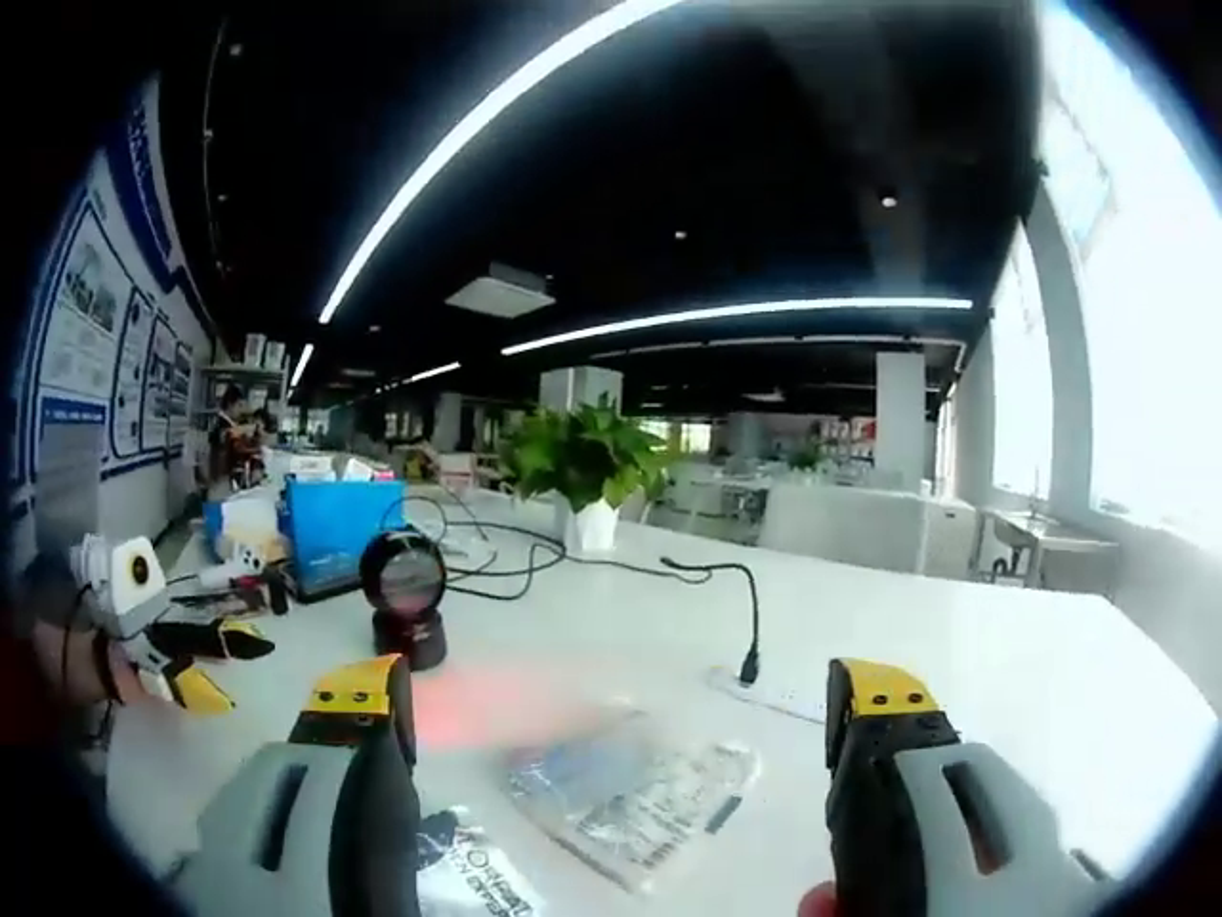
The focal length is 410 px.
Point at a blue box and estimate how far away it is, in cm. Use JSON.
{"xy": [340, 528], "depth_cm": 53.9}
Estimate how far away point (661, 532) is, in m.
1.086
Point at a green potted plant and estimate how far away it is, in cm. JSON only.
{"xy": [581, 465], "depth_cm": 78.0}
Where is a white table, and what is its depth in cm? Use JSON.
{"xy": [957, 669], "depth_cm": 32.0}
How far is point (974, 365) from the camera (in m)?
3.522
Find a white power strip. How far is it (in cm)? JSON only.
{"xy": [774, 696], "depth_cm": 33.3}
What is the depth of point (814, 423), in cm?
530.1
